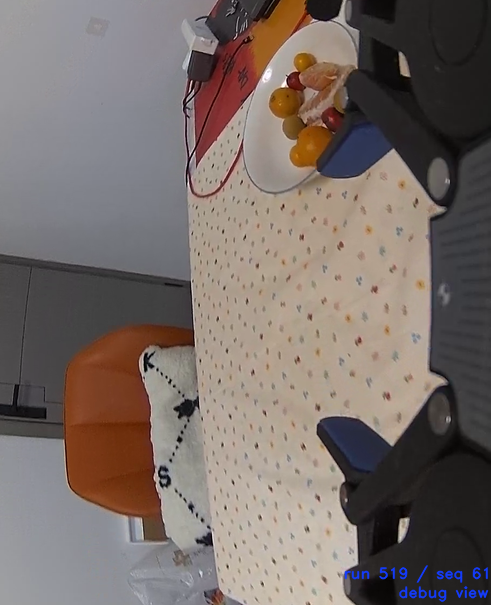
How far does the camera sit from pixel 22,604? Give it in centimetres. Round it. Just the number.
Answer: 120
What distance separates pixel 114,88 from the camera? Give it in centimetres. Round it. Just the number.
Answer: 103
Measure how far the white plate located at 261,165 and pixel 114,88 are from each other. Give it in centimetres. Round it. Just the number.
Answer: 85
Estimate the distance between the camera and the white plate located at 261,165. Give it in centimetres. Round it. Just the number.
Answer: 45
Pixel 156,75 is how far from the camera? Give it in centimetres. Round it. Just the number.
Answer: 101
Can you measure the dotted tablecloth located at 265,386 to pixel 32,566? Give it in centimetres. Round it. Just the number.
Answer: 169
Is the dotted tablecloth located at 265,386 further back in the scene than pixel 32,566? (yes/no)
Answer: No.
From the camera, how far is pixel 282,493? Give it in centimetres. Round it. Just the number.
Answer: 39
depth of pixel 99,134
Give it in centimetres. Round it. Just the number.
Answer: 120
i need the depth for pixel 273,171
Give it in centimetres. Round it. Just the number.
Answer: 44
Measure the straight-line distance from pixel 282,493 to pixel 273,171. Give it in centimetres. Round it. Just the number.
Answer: 35
